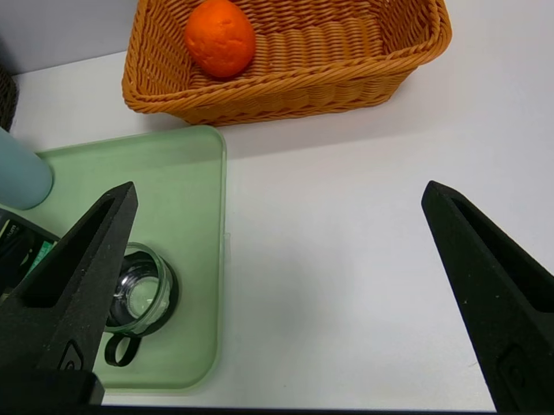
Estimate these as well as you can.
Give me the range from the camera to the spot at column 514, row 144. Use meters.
About 0.37 meters
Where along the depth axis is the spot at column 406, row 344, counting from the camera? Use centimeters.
About 30 centimeters
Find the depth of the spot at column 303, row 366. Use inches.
About 12 inches
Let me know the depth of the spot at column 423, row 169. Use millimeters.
About 367 millimeters
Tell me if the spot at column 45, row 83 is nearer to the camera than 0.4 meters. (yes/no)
No
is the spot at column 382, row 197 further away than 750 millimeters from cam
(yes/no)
No
